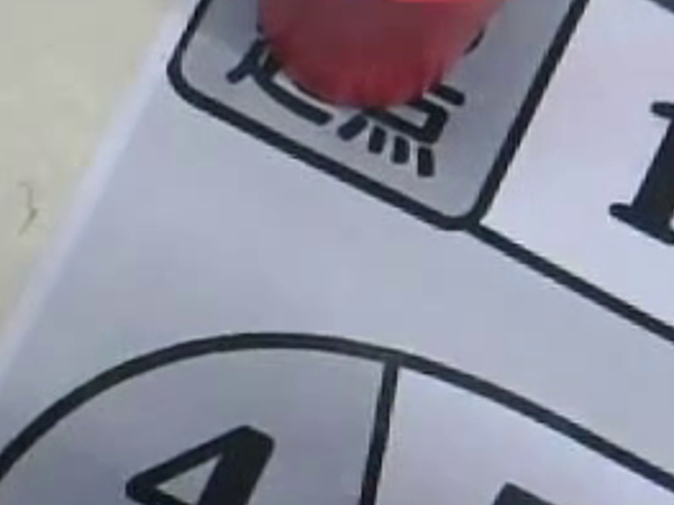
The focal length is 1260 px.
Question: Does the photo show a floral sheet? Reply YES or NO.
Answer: NO

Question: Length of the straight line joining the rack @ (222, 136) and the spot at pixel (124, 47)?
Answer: not in the image

Question: How far does the camera sit from the spot at pixel (585, 324)?
Answer: 0.195m

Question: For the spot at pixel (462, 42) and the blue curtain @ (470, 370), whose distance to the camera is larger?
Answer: no blue curtain in view

Question: Estimate the distance from the camera to the board @ (659, 180).
Answer: 0.199m

